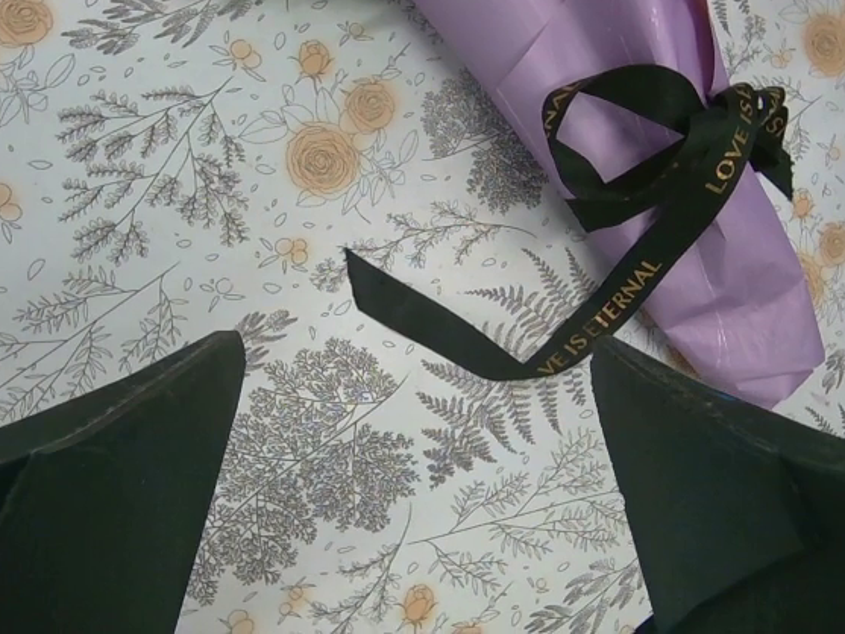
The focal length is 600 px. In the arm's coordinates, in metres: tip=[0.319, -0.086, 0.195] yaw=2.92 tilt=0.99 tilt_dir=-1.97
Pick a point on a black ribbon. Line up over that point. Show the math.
Black ribbon: at (637, 210)
Going straight down, the gripper lands at: (332, 336)
Error right in the image: about 0.149 m
Error up in the image: about 0.066 m
Image right, in the arm's axes = (cos(yaw), sin(yaw)) = (cos(2.92), sin(2.92)) = (-0.976, 0.220)
Image up, in the arm's axes = (-sin(yaw), cos(yaw)) = (-0.220, -0.976)
Move = error right * image right + error up * image up = 0.149 * (-0.976, 0.220) + 0.066 * (-0.220, -0.976) = (-0.160, -0.032) m
New position = tip + move = (0.319, -0.086) + (-0.160, -0.032) = (0.159, -0.118) m
Distance to move = sqrt((-0.160)^2 + (-0.032)^2) = 0.163 m
Lined up to begin with (within 0.02 m)? 0.163 >= 0.02, so no
